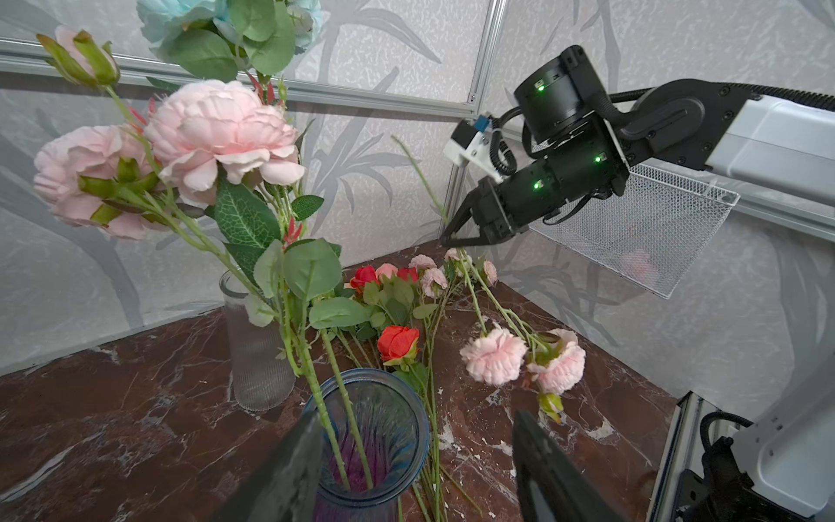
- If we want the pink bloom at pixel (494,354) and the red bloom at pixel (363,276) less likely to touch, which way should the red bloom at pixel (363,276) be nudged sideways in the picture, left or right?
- left
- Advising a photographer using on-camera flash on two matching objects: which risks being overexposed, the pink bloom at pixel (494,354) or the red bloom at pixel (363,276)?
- the pink bloom
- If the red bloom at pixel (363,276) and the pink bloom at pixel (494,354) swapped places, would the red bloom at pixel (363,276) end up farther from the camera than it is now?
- no
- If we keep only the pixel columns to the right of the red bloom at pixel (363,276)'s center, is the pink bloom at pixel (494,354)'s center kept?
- yes
